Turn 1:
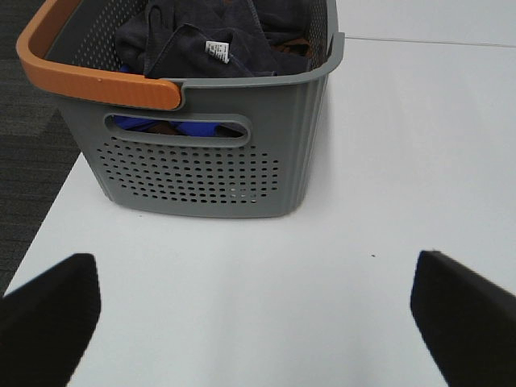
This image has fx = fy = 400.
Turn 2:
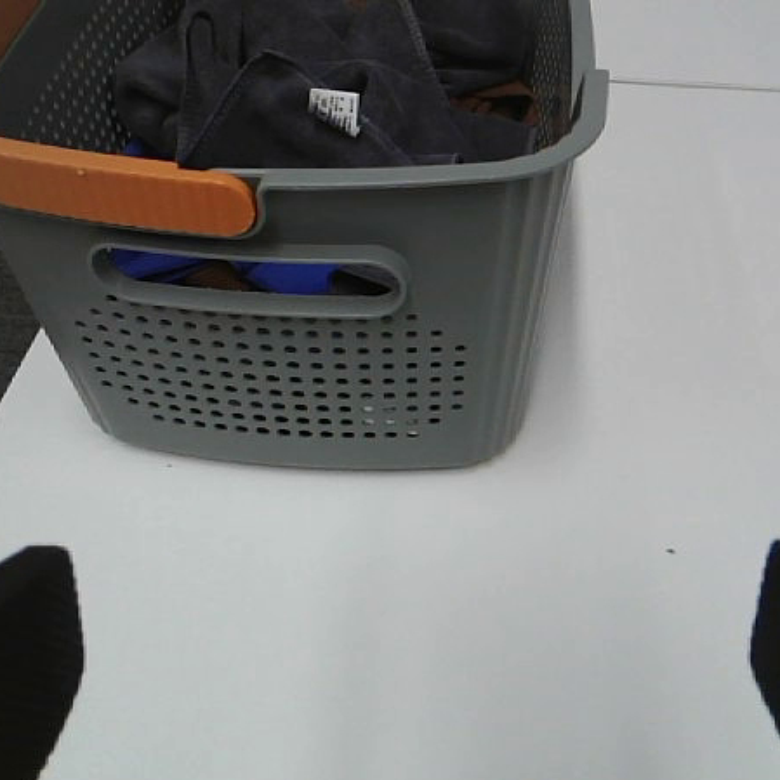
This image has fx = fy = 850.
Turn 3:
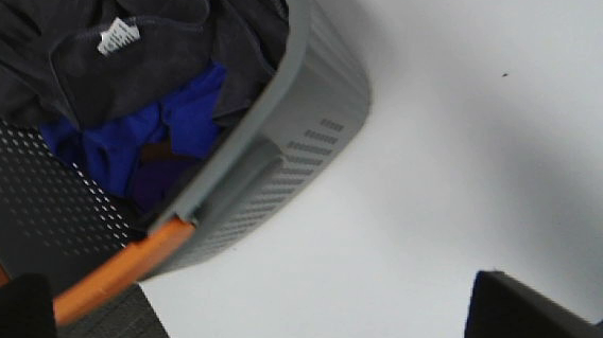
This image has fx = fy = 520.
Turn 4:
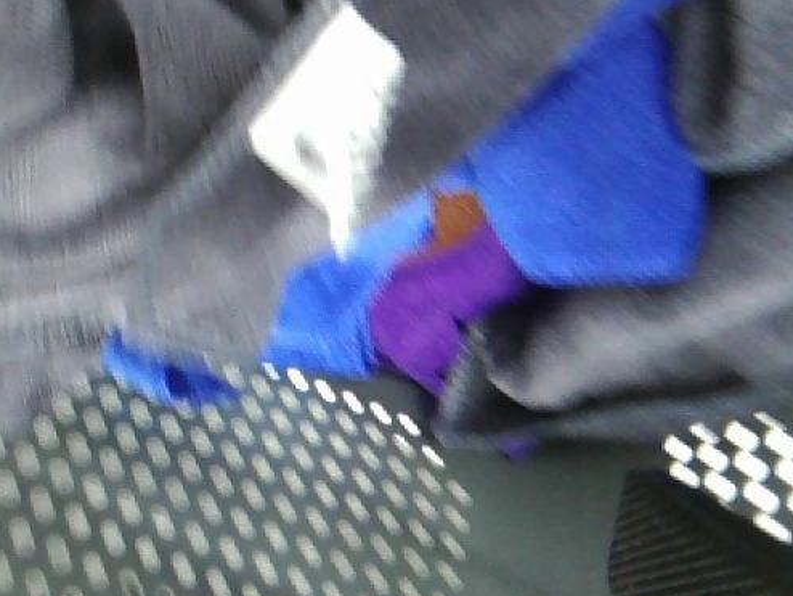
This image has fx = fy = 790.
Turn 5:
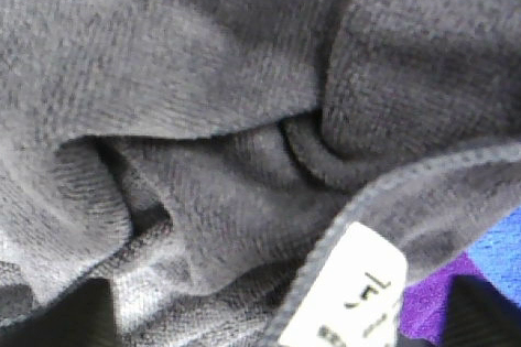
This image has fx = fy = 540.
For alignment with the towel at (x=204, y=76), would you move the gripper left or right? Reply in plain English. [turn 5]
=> The towel at (x=204, y=76)? left.
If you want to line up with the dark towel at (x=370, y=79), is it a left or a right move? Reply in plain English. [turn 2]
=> Left.
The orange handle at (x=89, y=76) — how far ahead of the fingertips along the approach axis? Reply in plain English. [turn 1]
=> Approximately 19.2 cm.
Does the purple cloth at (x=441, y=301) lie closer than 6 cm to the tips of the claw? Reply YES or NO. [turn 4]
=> NO
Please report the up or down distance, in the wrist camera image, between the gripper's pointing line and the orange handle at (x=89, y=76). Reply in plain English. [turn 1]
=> Moving 3.7 cm up aligns it.
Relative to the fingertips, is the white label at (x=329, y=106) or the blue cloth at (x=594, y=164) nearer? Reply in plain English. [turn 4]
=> Closer one's the white label.
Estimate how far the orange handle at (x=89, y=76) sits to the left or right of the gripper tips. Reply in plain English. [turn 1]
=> About 11.6 cm left.
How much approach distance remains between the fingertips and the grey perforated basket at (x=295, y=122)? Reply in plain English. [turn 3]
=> About 17.4 cm along the axis.
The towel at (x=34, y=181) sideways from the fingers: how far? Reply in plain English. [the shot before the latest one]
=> Should be 5.6 cm left.
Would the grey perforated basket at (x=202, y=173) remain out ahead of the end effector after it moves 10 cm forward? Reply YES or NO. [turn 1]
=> YES
